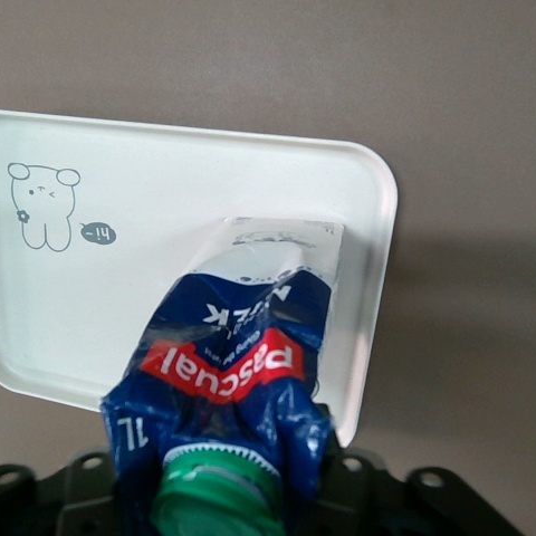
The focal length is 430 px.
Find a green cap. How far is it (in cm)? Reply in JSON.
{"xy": [214, 491], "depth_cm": 9.2}
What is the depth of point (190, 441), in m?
0.096
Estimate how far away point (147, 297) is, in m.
0.321
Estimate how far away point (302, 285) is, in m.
0.140
